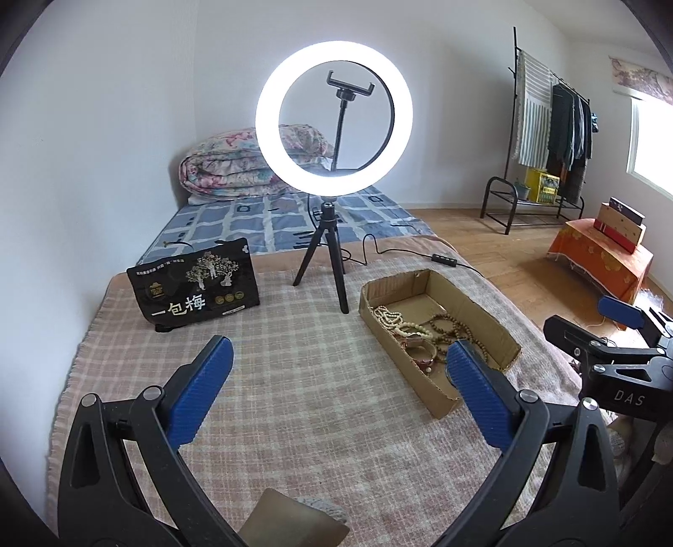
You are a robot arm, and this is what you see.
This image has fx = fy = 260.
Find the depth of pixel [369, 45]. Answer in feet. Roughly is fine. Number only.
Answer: 4
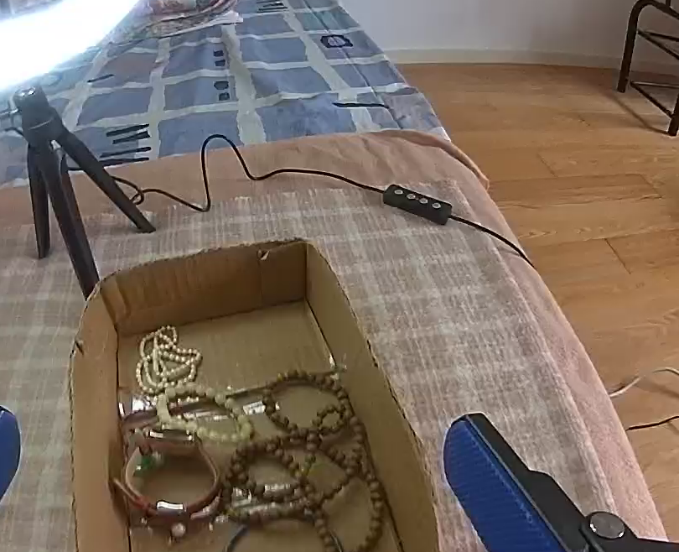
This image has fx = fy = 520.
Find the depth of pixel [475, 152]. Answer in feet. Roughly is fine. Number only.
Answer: 4
